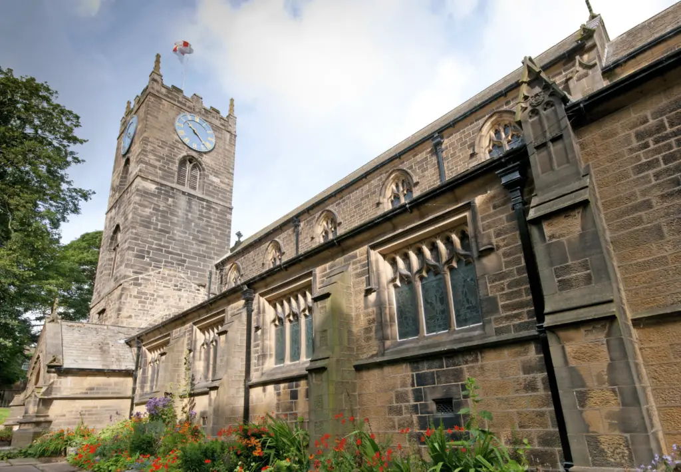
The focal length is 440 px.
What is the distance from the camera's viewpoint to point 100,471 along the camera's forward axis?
10.6 meters

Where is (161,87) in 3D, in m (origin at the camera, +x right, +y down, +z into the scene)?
(-11.55, -9.60, 28.22)

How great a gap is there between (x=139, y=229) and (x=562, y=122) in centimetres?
2347

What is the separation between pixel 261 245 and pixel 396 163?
8.64m

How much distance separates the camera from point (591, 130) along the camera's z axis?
6.38 metres

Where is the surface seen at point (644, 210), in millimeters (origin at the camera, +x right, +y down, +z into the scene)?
(3897, -333, 5598)

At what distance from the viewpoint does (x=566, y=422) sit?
5.00 m

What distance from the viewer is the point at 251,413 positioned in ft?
35.1

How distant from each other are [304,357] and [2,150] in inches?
689

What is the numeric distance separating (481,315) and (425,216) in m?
2.08

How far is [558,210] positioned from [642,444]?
274cm

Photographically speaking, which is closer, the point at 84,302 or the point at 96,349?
the point at 96,349

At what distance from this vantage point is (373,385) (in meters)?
8.00

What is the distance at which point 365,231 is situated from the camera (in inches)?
352

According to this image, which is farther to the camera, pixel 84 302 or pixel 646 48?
pixel 84 302

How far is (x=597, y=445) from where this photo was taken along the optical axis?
4688mm

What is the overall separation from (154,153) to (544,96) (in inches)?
982

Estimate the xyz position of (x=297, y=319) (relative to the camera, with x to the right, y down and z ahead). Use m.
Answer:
(-1.06, 2.06, 10.73)

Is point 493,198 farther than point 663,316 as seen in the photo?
Yes

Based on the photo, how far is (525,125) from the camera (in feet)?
21.4

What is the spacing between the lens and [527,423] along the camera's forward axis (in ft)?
18.9

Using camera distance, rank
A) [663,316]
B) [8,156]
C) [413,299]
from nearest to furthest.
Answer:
[663,316]
[413,299]
[8,156]

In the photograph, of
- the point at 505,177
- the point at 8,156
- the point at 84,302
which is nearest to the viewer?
the point at 505,177
